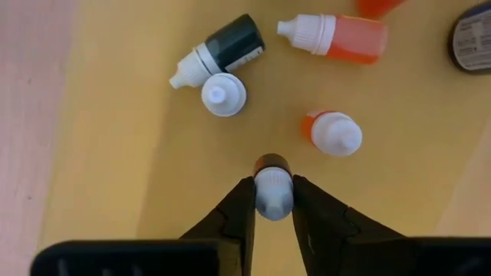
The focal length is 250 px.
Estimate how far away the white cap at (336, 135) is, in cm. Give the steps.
True size ≈ 1.8 cm
Edges: (335, 156), (338, 112)
Size in the image = √((338 − 335)² + (156 − 112)²) = 44 px
Depth = focal length × true size ÷ size in the image = 250 × 1.8 ÷ 44 = 10.2 cm
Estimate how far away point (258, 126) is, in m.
0.133
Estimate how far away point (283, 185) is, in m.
0.094
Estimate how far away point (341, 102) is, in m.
0.129
